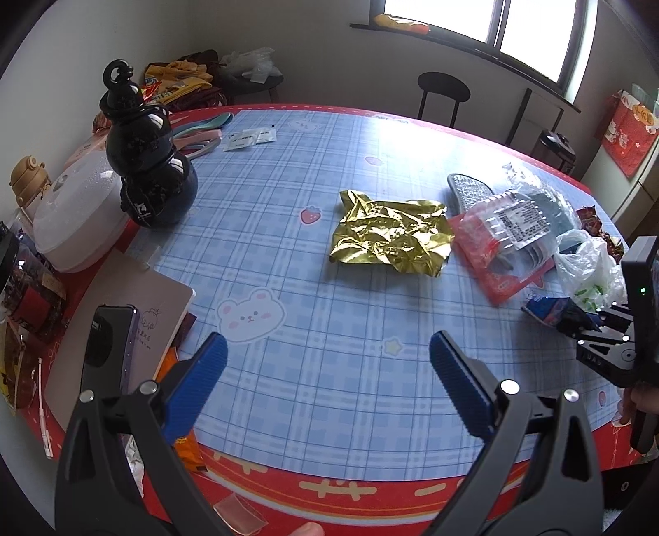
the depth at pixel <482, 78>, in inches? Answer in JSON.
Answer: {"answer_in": 35.0}
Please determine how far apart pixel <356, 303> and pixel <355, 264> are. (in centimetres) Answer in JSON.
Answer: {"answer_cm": 4.6}
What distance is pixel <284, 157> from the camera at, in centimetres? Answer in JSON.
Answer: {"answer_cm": 38.3}
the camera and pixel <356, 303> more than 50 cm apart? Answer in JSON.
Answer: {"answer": false}
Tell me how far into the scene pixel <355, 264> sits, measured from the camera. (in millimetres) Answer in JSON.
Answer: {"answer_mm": 271}
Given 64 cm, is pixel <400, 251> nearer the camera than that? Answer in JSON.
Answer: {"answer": true}
